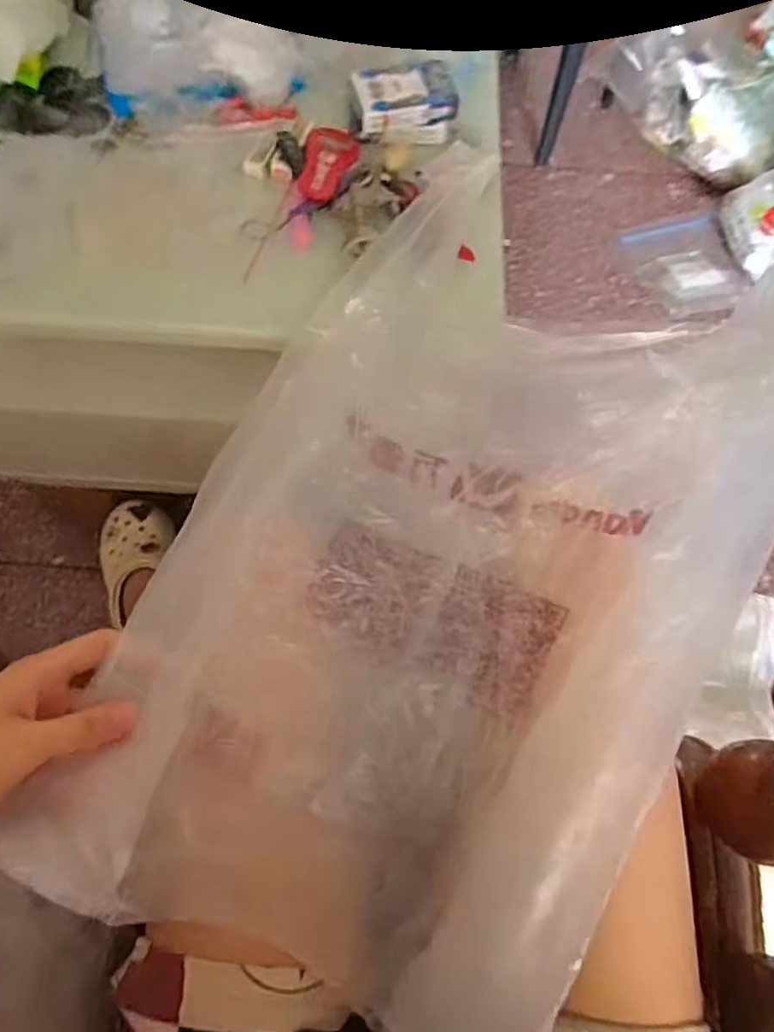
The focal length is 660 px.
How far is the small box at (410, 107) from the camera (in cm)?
59.4
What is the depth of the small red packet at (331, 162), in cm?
57.7
